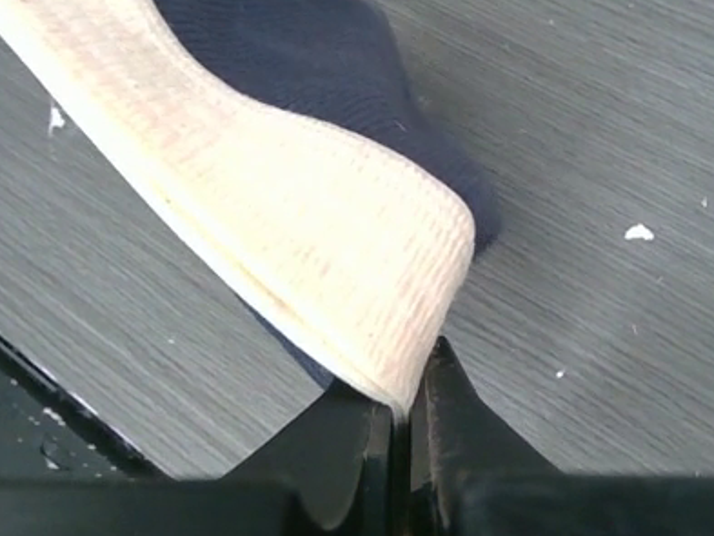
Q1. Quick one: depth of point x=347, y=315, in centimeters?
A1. 10.4

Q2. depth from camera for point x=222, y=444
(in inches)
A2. 13.4

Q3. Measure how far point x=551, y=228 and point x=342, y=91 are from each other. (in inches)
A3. 7.3

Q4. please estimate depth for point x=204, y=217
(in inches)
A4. 4.1

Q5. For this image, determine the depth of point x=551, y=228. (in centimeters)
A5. 31.0

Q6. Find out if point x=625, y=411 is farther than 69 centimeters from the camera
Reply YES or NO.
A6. NO.

